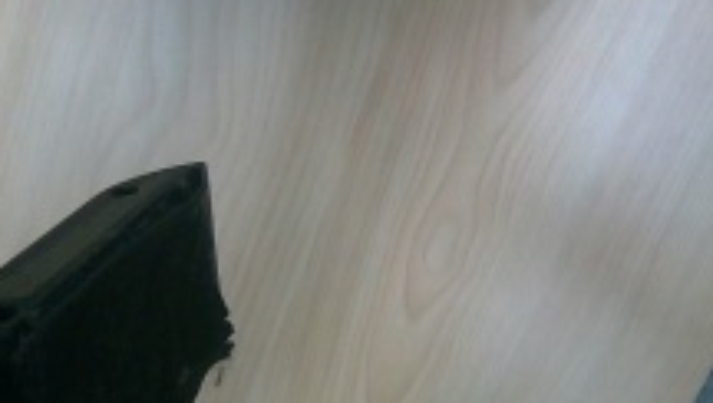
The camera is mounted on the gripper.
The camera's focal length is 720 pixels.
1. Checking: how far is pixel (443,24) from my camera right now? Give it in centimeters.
25.5 cm
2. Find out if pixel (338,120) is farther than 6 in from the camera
yes
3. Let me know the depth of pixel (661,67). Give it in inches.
9.7 in
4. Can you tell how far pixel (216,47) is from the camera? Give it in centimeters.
27.1 cm
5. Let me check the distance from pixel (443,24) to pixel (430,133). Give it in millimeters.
41 mm
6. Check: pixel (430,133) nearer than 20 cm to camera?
no
